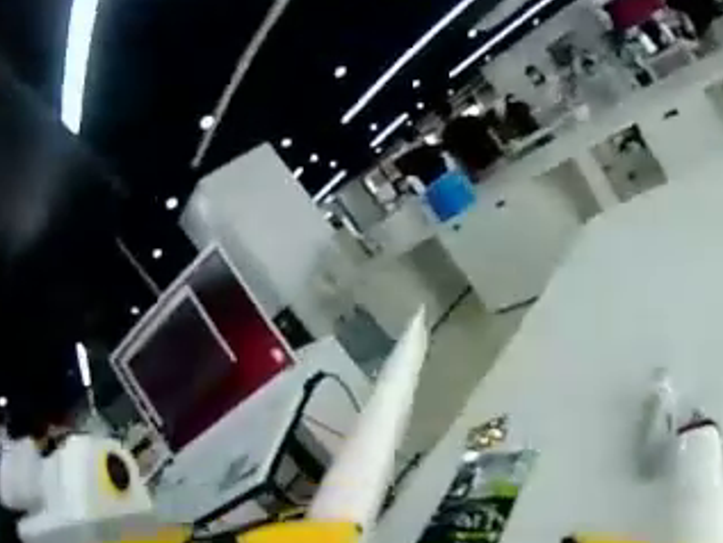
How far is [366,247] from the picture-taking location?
4366mm

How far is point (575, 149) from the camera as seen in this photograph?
8.009 ft

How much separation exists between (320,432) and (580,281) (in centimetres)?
151.7

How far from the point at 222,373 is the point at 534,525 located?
1.752ft

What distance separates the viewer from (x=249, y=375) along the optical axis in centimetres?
72.2

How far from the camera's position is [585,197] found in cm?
295.2

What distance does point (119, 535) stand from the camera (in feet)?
0.625

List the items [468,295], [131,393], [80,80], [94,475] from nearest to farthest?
[94,475]
[131,393]
[80,80]
[468,295]

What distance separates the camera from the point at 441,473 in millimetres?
578

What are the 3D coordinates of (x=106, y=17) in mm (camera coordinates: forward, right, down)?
(2186, -1456, -1510)

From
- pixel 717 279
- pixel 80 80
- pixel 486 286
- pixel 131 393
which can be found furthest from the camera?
pixel 486 286

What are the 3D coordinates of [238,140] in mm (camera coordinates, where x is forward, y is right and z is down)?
(4908, -1316, -1432)

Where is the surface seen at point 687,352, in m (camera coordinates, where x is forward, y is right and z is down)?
(0.430, 0.357, 0.078)

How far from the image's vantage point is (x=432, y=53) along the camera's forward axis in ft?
17.325

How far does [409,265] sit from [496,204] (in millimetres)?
1309

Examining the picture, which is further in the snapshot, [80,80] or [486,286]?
[486,286]

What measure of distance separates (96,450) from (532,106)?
5876 millimetres

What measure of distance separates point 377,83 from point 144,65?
298.5cm

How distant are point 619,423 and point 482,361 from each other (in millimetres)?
2451

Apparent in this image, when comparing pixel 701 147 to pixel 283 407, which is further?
pixel 701 147

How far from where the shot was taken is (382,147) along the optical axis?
214.62 inches

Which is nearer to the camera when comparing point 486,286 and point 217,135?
point 486,286

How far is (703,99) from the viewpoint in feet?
5.550
